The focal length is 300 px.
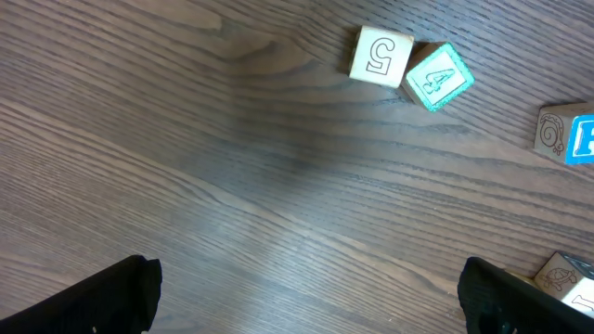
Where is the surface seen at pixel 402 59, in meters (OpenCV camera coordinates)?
(0.060, -0.063, 0.174)

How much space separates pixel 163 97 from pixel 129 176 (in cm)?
7.8

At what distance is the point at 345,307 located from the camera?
0.281 m

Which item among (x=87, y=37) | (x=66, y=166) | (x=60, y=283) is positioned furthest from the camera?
(x=60, y=283)

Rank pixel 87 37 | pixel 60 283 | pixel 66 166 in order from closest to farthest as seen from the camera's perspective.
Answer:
pixel 87 37
pixel 66 166
pixel 60 283

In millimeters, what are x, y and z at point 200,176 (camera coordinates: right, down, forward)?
(-80, 8, 247)

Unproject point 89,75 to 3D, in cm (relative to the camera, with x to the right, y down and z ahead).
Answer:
(-15.9, -7.0, 22.7)

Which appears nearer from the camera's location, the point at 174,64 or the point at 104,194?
the point at 174,64

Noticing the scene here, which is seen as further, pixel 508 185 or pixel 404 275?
pixel 404 275

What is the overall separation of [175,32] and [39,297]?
1.052ft

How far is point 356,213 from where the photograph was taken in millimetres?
245

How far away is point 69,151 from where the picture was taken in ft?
0.827

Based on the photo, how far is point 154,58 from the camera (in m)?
0.218

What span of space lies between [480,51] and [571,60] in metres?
0.057

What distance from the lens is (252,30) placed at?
0.670 feet

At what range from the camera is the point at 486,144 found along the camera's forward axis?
21.5 centimetres

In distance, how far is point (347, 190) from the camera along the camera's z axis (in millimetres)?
239

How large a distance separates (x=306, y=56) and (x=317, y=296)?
21.0 cm

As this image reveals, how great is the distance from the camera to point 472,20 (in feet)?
0.621

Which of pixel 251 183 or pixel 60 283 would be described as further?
pixel 60 283

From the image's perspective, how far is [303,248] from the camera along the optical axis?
0.859ft

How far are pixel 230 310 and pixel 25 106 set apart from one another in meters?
0.251

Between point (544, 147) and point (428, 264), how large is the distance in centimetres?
12.3
